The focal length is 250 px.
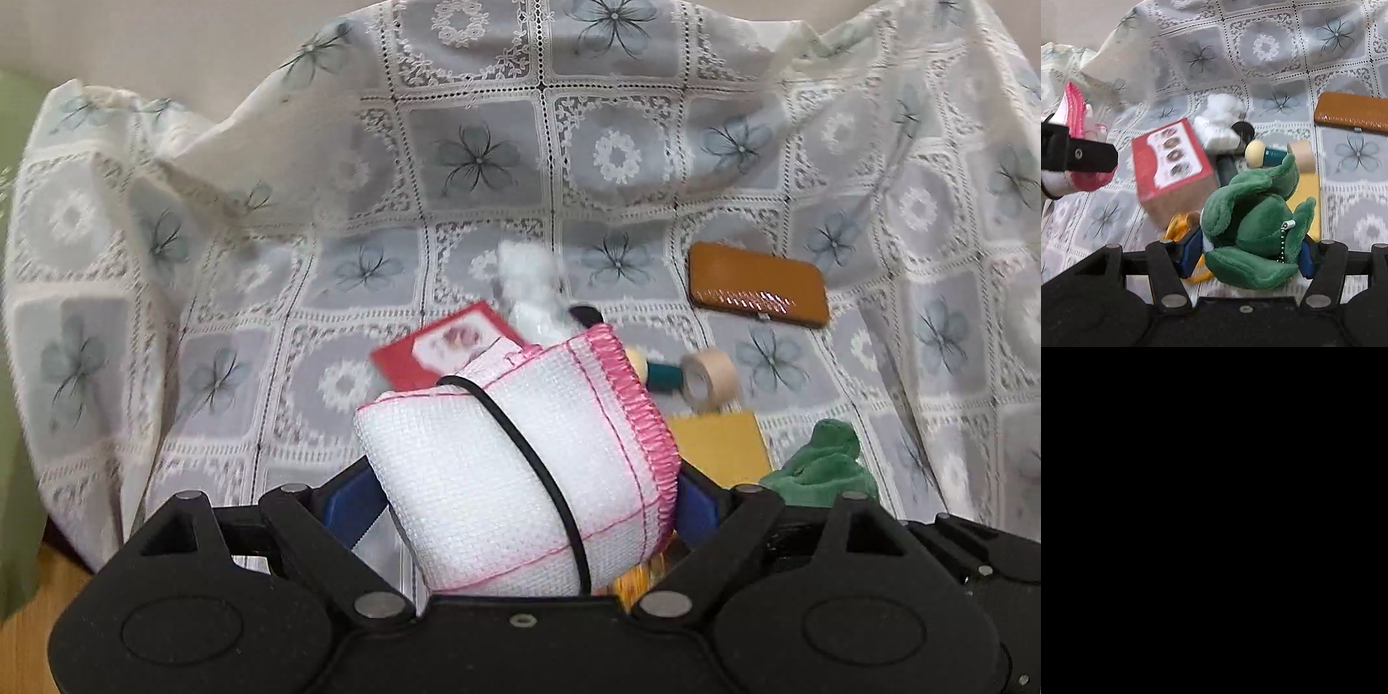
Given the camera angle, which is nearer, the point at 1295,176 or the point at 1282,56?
the point at 1295,176

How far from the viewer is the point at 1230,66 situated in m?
0.412

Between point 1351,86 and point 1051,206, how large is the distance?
0.610 metres

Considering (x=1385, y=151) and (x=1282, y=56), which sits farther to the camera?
(x=1282, y=56)

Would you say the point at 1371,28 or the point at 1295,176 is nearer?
the point at 1295,176

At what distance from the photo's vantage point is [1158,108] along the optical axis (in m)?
0.548

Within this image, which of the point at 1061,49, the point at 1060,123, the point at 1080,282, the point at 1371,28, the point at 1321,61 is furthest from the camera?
the point at 1061,49

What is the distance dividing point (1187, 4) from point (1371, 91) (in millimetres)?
356

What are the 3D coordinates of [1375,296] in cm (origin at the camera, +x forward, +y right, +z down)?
(5.2, 4.4, 3.6)

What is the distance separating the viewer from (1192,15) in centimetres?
37.0

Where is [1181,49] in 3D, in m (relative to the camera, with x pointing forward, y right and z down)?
(0.414, -0.066, -0.228)

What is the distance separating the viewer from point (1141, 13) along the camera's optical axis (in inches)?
14.70

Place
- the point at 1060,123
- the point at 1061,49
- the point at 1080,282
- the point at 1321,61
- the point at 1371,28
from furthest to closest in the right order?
1. the point at 1061,49
2. the point at 1321,61
3. the point at 1371,28
4. the point at 1060,123
5. the point at 1080,282

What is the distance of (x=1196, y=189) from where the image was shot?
291 mm

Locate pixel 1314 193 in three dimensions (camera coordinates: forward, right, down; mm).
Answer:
(251, 108, 22)

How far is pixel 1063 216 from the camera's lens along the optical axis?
386mm

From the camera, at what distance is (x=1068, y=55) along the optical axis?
48.4 centimetres

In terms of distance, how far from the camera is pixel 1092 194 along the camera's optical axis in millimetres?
401

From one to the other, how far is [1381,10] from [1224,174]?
362mm

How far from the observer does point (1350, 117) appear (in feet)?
1.112

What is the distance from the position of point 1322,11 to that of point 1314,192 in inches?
11.63

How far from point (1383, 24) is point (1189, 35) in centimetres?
33.1

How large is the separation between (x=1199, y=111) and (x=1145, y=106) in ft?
0.507
